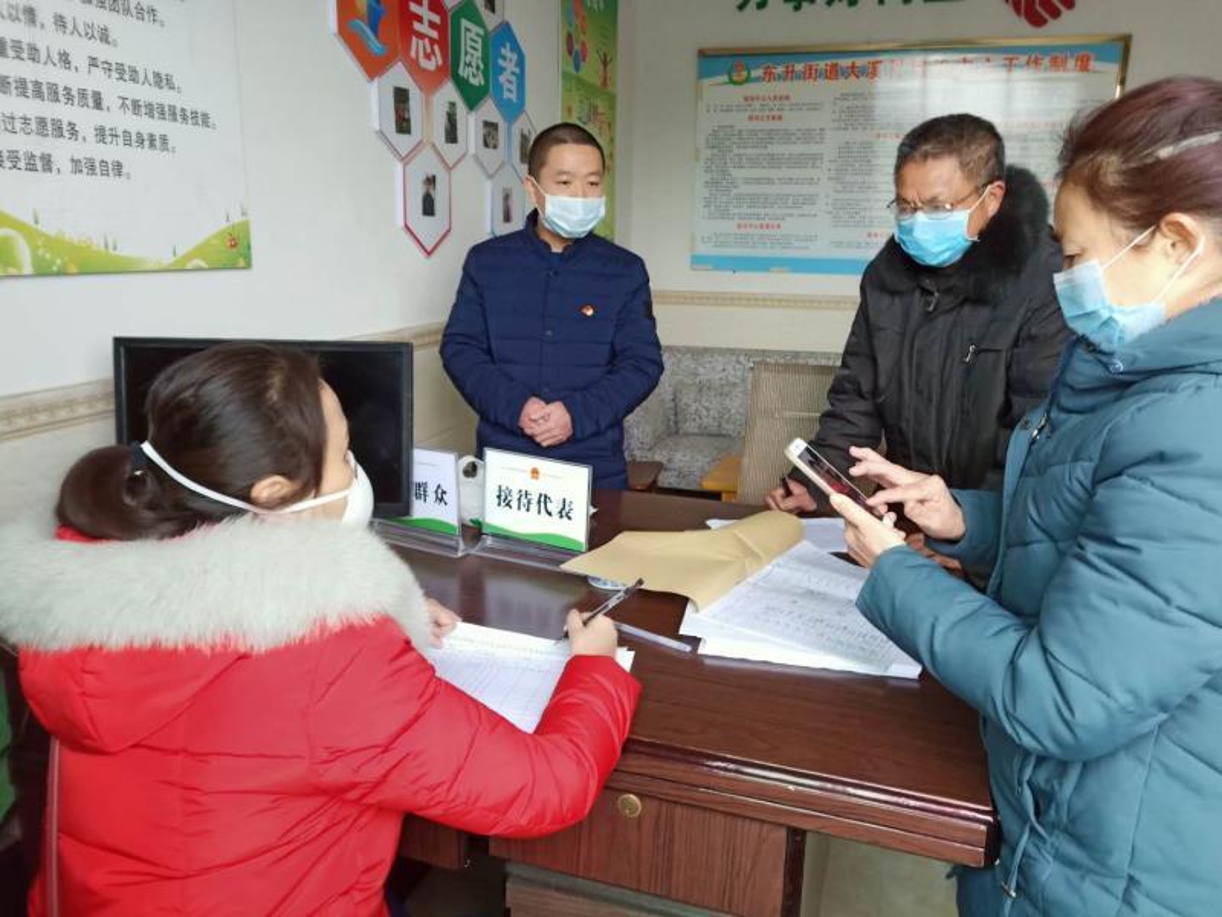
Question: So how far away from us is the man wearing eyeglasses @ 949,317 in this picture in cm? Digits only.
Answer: 198.0

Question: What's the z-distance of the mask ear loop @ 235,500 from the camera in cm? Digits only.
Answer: 113.1

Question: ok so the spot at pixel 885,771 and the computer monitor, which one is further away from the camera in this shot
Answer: computer monitor

